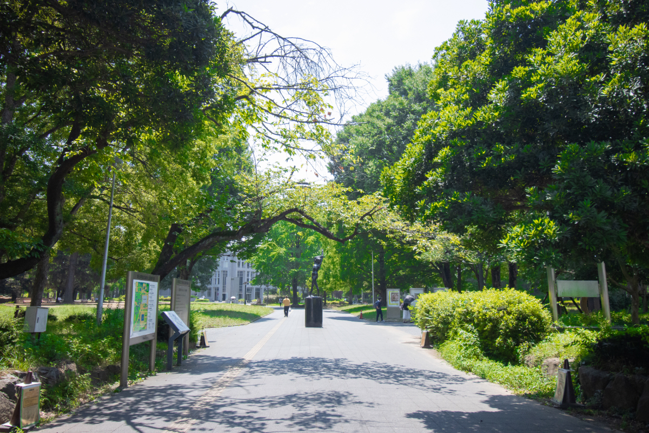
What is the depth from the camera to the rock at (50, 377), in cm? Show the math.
Edge pixels: (37, 374), (60, 374)
Physical size across the view ≈ 32.6 cm
Size in pixels = 60 − 37 = 23 px
Focal length ≈ 450 px
Distance = focal length × physical size / size in pixels = 450 × 32.6 / 23 = 637.8 cm
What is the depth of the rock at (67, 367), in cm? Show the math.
Edge pixels: (57, 367), (77, 367)
Physical size across the view ≈ 30.5 cm
Size in pixels = 77 − 57 = 20 px
Distance = focal length × physical size / size in pixels = 450 × 30.5 / 20 = 686.2 cm
